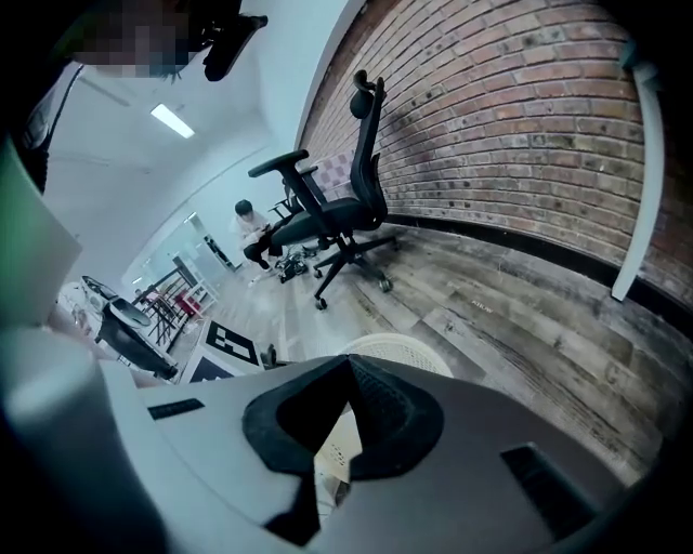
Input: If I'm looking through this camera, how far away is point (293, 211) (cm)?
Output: 263.4
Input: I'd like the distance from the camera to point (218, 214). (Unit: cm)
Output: 295.6
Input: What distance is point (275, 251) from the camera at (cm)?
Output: 214.7
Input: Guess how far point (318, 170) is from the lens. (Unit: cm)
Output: 112.9
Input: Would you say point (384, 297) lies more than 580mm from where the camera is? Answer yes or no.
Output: yes
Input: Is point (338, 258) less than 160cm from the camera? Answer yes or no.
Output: yes
